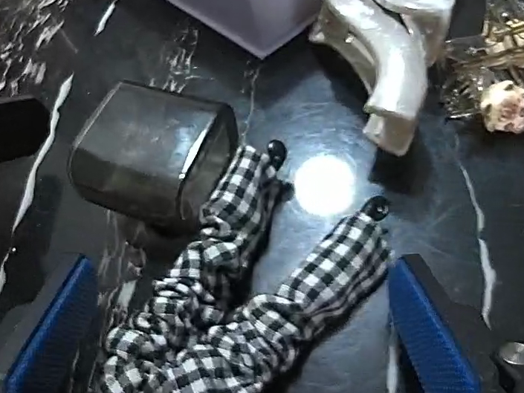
Which way must the black-and-white checked scrunchie move to reach the smoky dark cuff, left or right?
=> left
Is the smoky dark cuff too wide for a 3.7 cm grip?
=> yep
quick one: in the image, would the black-and-white checked scrunchie go down or up to get to the smoky dark cuff?
=> up
